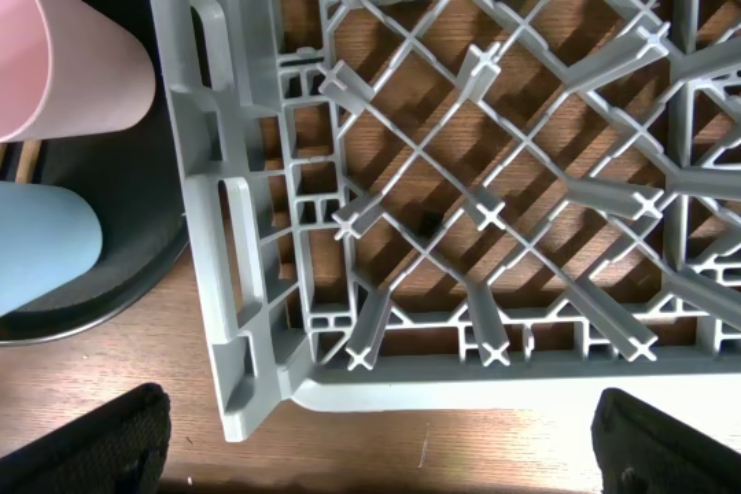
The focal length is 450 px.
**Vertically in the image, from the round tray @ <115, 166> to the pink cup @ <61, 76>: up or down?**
up

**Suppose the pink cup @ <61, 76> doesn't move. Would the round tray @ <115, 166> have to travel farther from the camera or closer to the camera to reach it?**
closer

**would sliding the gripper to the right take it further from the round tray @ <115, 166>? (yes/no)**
Yes.

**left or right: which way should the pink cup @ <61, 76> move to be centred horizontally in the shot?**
right

